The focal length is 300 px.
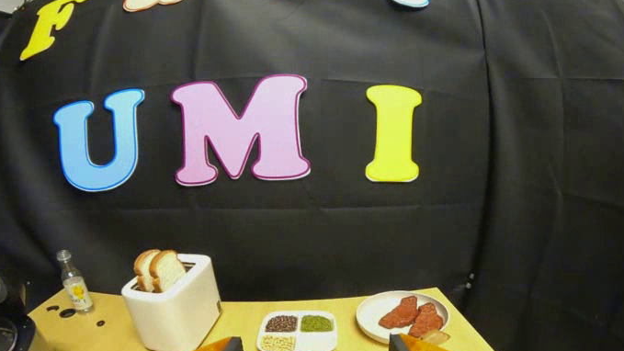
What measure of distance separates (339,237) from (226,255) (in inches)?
12.29

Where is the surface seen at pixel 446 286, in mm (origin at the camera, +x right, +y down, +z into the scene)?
(453, 408, 847)

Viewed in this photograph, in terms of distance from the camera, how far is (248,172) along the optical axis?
737mm

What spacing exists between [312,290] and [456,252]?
48.4 cm

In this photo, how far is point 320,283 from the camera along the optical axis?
777 millimetres

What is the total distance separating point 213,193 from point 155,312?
1.272 feet

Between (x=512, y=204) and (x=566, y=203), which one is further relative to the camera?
(x=512, y=204)

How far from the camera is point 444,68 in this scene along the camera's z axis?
2.668 feet

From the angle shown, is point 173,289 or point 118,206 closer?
point 173,289

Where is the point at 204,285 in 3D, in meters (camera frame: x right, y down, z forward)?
(-0.225, 0.252, 0.541)

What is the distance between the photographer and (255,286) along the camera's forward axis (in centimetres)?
75.0

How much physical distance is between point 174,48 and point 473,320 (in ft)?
4.464

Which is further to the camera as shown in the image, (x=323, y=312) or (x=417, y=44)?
(x=417, y=44)

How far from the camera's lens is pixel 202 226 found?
0.722m

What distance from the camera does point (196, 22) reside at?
68.9cm

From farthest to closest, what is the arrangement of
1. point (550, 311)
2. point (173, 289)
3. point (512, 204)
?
point (512, 204) → point (550, 311) → point (173, 289)

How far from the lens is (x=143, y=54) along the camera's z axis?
67.0 centimetres

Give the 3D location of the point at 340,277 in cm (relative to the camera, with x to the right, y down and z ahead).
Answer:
(8.1, 32.4, 78.5)

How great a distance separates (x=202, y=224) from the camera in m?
0.721

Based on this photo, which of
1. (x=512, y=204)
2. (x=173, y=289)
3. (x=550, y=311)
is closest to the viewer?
(x=173, y=289)

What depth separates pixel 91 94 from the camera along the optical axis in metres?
0.648

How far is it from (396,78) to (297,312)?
0.749m

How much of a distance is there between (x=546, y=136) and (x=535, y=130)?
0.044m
